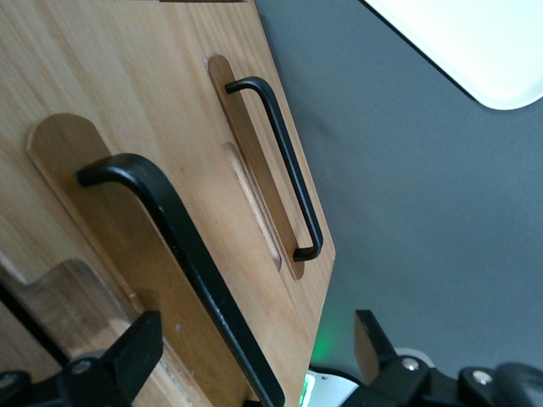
distance from camera to the spot at (x=239, y=97) (centimetres):
25.8
est. distance the spot at (x=277, y=369) to the spot at (x=381, y=142) (centimetres):
25.2
the spot at (x=277, y=369) or the spot at (x=109, y=144) in front:
spot at (x=109, y=144)
distance to the spot at (x=381, y=142) minus distance to the spot at (x=279, y=248) (centimetres):
7.3
the spot at (x=214, y=131) observed depth (centimetres):
22.5
the spot at (x=222, y=222) camera range (centimetres):
21.6
real distance the spot at (x=214, y=131) to the spot at (x=222, y=222) (centimetres):
6.4
